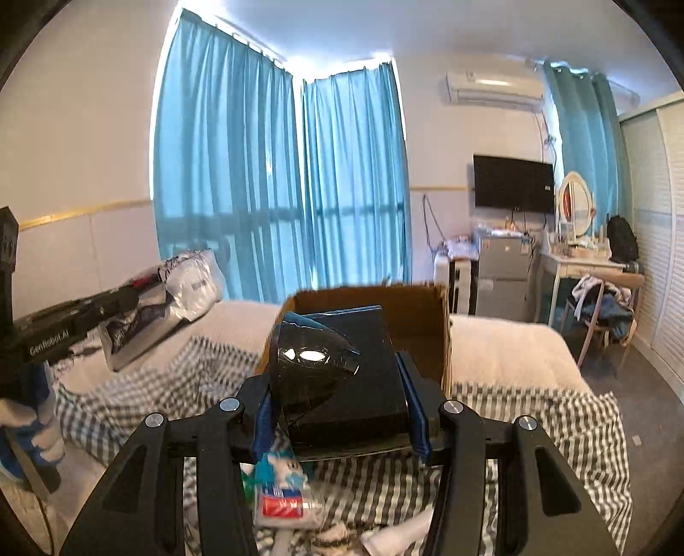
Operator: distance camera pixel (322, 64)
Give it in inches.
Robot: 69.1
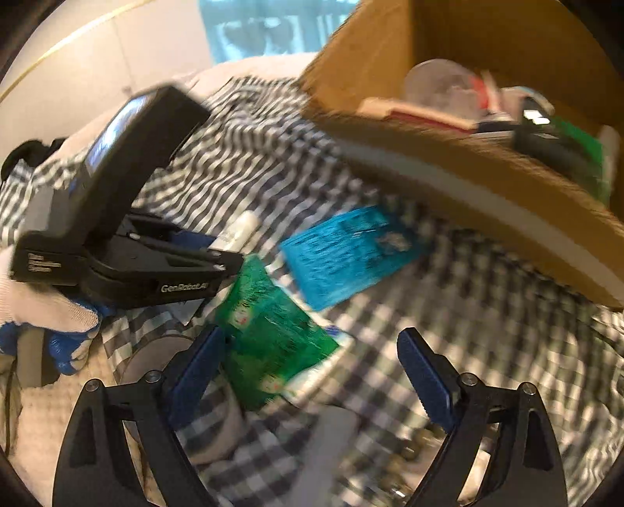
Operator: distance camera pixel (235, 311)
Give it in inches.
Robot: 4.8
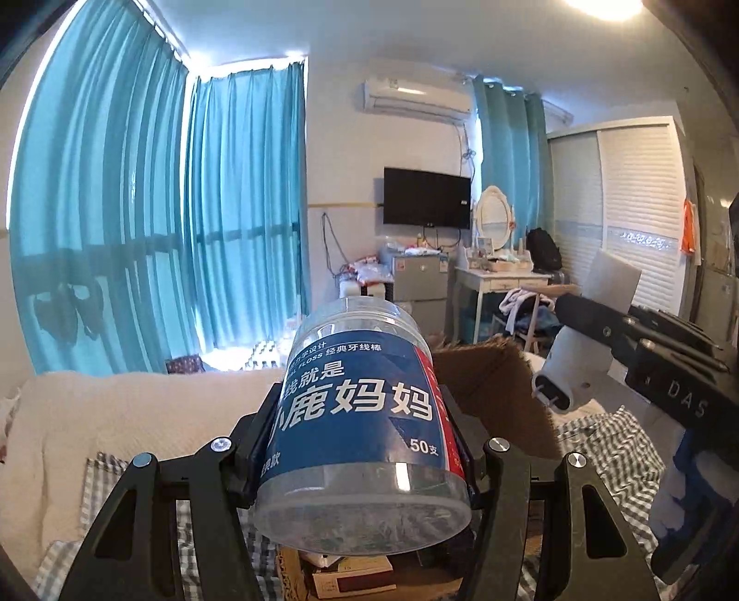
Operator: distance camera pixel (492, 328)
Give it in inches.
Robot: 73.4
